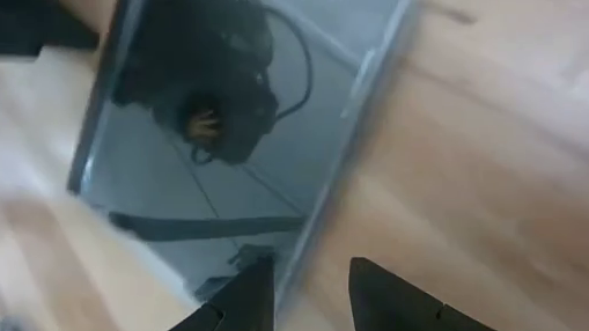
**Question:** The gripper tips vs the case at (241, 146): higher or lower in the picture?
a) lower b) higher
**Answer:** a

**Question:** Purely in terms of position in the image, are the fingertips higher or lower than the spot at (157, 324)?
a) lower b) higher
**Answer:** b

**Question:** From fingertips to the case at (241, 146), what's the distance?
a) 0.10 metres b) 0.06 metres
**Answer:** b

